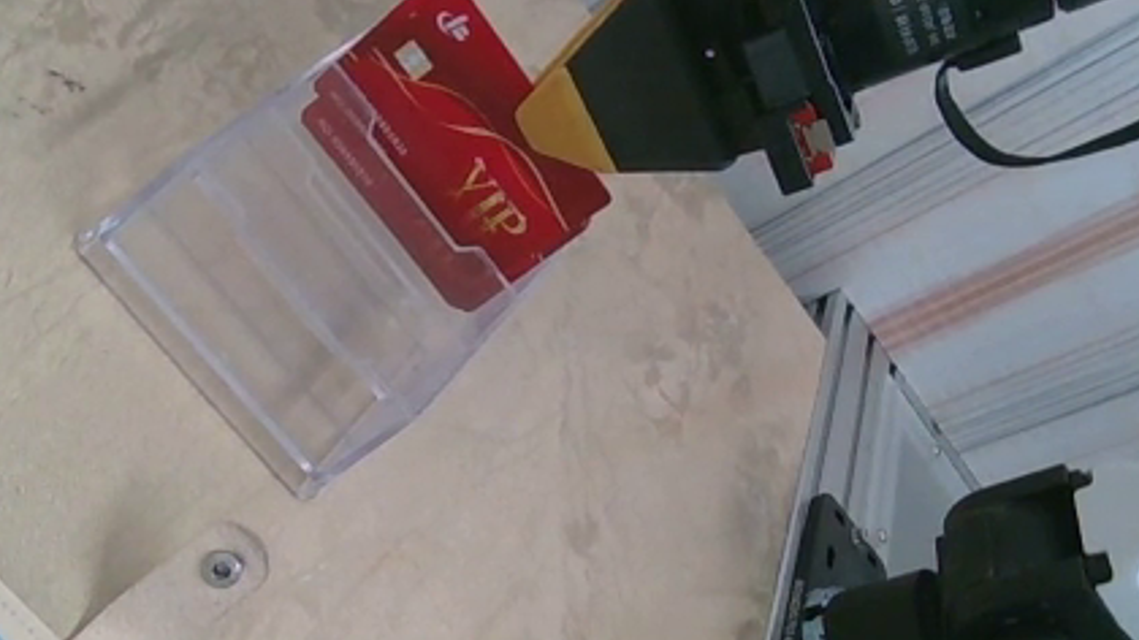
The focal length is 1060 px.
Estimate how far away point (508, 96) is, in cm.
34.5
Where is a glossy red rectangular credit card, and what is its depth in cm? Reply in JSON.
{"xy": [418, 104], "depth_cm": 35.4}
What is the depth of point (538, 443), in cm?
44.2
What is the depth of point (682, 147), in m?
0.307
